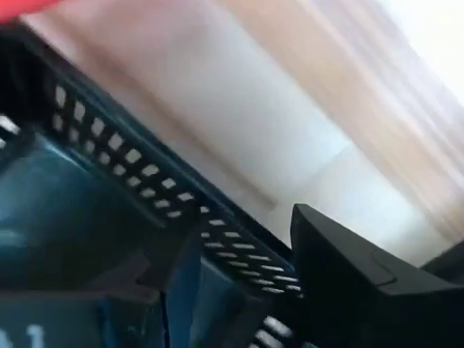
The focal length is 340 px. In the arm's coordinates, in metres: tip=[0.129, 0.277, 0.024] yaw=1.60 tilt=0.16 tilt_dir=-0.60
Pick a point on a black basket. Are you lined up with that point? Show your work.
Black basket: at (35, 118)
Spot straight below the gripper: (247, 170)
Offset right in the image ~ -0.087 m
Offset up in the image ~ 0.020 m
Image right, in the arm's axes = (cos(yaw), sin(yaw)) = (cos(1.60), sin(1.60)) = (-0.029, 1.000)
Image up, in the arm's axes = (-sin(yaw), cos(yaw)) = (-1.000, -0.029)
Move = offset right * image right + offset up * image up = -0.087 * (-0.029, 1.000) + 0.020 * (-1.000, -0.029) = (-0.017, -0.088) m
Target = tip + move = (0.129, 0.277) + (-0.017, -0.088) = (0.112, 0.189) m
Length of the move = sqrt((-0.017)**2 + (-0.088)**2) = 0.090 m
Lined up (within 0.02 m)? 0.090 >= 0.02, so no
